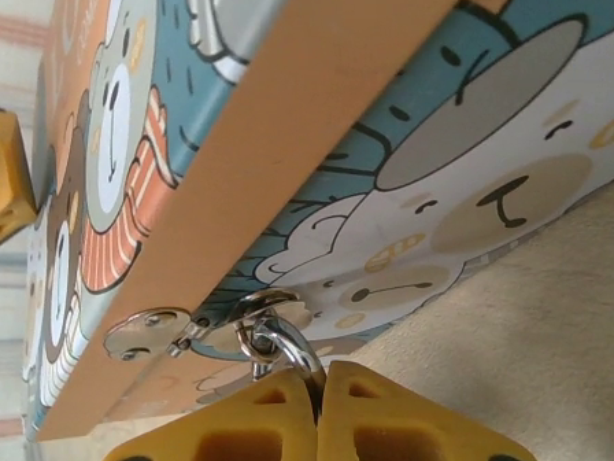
At what distance from the camera does point (441, 323) appear in centimetres? Tell me briefly. -> Along the camera's viewing axis, point (441, 323) is 12.0 cm out.
Estimate how far from the lens the silvery hasp at pixel (150, 332) is. Measure in centimetres. Tell me briefly. -> The silvery hasp at pixel (150, 332) appears at a camera distance of 8.9 cm.
Work out how far the silvery hasp at pixel (150, 332) is from point (139, 115). Measure in centimetres. Tell me briefly. -> Going straight from the silvery hasp at pixel (150, 332) to point (139, 115) covers 3.8 cm.
Point (167, 316): more than 4 cm from the lens or not? -> yes
